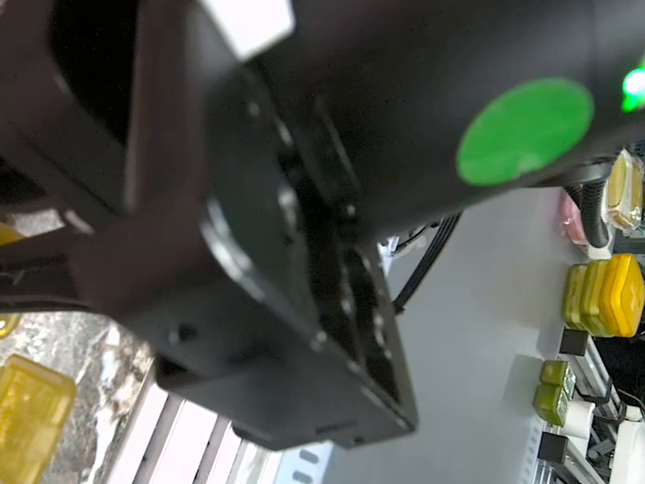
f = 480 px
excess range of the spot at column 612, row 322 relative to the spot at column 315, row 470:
31 cm.
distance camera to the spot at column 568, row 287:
61 cm.
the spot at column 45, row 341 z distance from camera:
15 cm.
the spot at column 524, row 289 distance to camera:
50 cm.
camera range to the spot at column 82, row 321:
16 cm.
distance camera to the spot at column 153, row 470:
18 cm.
